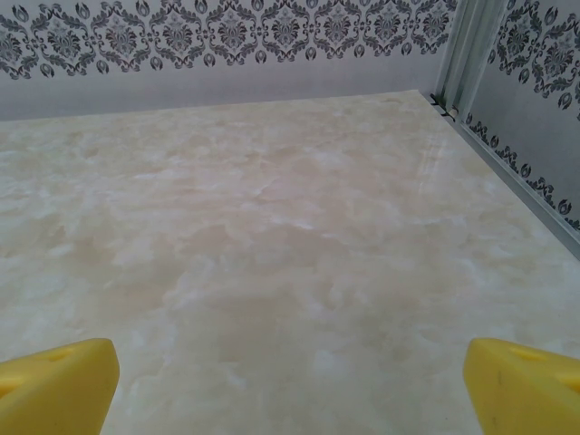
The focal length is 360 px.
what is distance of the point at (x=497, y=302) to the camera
It's roughly 21.9 cm from the lens.
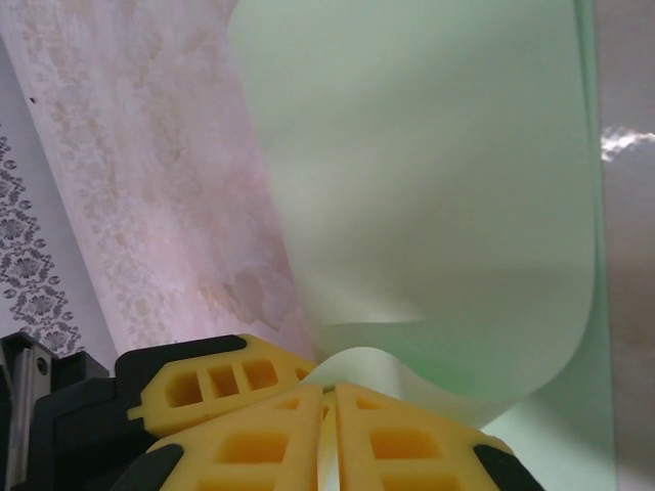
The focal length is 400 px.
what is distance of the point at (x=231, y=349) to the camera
It's roughly 12.9 cm from the lens.
